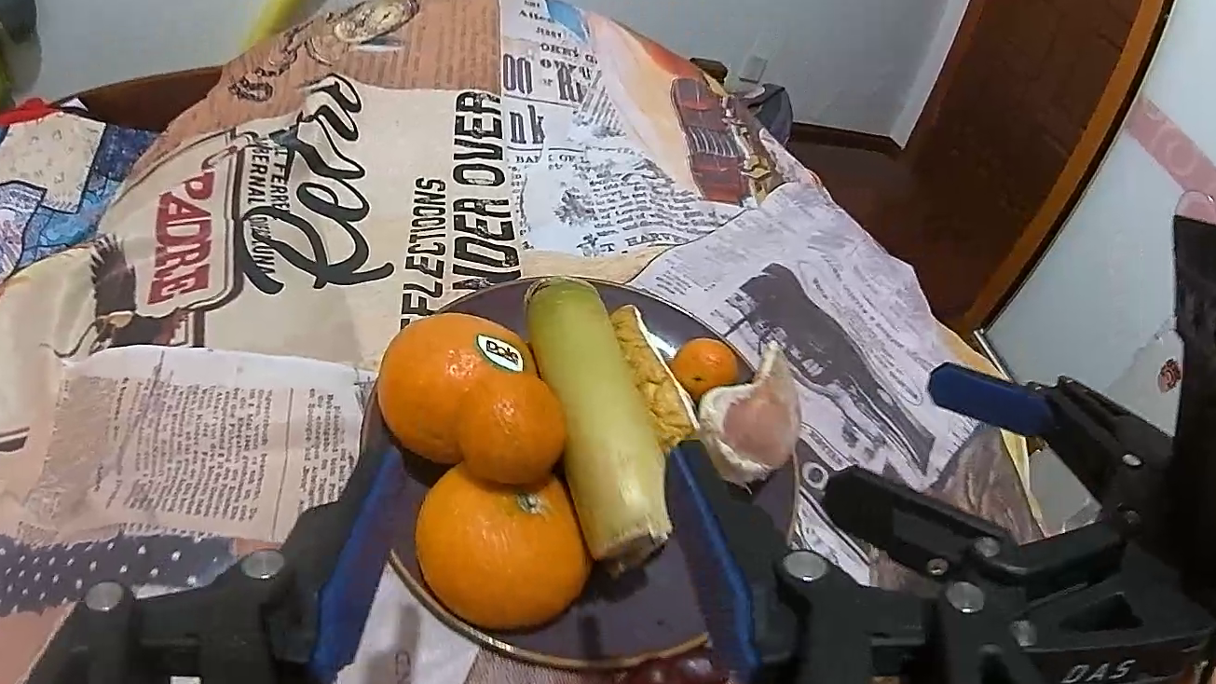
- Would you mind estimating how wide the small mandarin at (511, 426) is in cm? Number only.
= 3
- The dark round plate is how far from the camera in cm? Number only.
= 19
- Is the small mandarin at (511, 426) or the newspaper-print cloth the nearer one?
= small mandarin
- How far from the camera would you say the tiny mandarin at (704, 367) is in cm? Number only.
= 26
